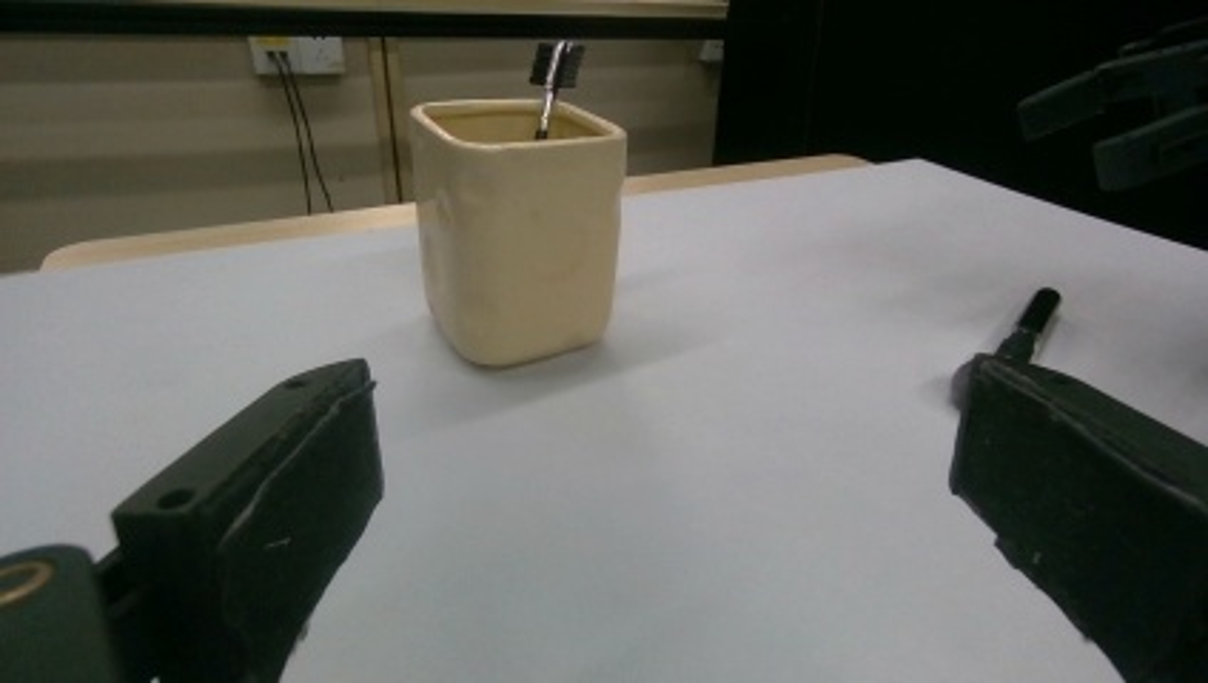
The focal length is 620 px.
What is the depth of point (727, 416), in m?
0.28
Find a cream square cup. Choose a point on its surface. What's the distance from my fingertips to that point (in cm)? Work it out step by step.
Where the fingertips would meet: pixel (657, 382), depth: about 11.4 cm
Cream square cup: pixel (517, 194), depth: about 25.0 cm
Ahead = object depth - fingertip depth = 25.0 - 11.4 = 13.6 cm
Right of the fingertips: about -4.5 cm
Down from the fingertips: about -6.7 cm
Total distance = sqrt(ahead^2 + right^2 + down^2) = sqrt(13.6^2 + (-4.5)^2 + (-6.7)^2) = 15.8 cm
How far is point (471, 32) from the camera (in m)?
1.05
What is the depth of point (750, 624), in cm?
19.3
